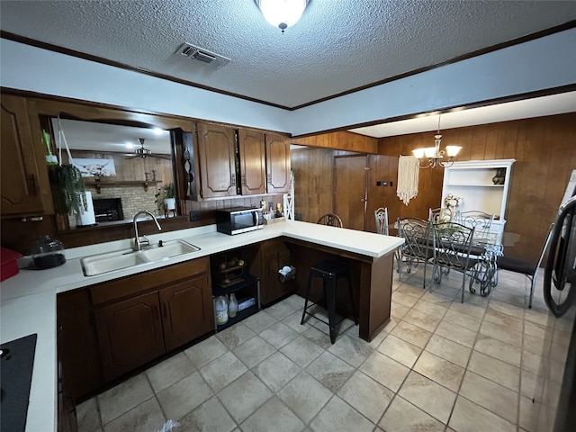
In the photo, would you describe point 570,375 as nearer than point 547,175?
Yes

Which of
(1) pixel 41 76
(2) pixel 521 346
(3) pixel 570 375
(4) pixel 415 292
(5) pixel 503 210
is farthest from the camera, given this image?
(5) pixel 503 210

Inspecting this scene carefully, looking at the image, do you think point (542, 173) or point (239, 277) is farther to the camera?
point (542, 173)

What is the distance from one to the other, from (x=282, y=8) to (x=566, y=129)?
447cm

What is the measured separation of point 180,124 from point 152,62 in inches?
19.6

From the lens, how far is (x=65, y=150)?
179 cm

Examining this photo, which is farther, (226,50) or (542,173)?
(542,173)

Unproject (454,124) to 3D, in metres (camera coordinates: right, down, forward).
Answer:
(2.77, -1.52, 3.91)

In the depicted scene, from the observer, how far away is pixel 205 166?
2.30 m

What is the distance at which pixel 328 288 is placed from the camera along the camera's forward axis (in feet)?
7.29

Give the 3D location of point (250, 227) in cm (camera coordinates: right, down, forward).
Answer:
(-42, 13, 264)

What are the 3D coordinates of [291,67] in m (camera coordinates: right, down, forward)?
(0.03, -1.21, 1.92)

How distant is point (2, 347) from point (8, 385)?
279 millimetres

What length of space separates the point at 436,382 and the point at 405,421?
45cm

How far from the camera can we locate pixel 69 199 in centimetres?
170

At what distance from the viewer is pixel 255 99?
2.69 metres

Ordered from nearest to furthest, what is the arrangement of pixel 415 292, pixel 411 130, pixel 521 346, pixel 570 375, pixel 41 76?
pixel 570 375 < pixel 41 76 < pixel 521 346 < pixel 415 292 < pixel 411 130

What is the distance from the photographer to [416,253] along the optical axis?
331 centimetres

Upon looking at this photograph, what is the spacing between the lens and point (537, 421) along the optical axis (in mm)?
1242

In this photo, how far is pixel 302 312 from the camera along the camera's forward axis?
2.63 m

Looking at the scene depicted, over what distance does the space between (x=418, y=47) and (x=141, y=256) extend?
106 inches

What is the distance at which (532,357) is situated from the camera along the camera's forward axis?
1921 millimetres

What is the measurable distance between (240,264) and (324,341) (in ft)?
3.60
